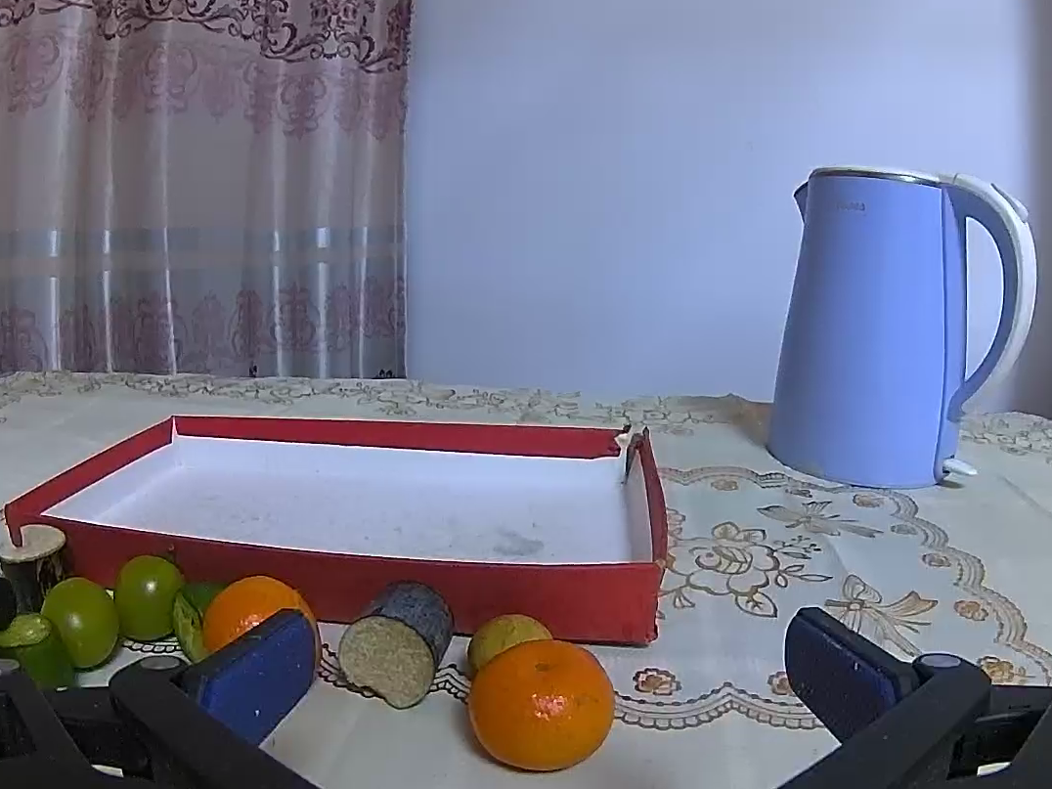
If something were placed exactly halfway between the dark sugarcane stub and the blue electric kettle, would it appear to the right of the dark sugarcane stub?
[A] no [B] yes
[B] yes
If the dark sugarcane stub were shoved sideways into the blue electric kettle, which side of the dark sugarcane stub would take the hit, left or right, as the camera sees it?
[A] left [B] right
[B] right
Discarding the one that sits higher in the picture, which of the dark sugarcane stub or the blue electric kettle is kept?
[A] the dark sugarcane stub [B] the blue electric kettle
[A] the dark sugarcane stub
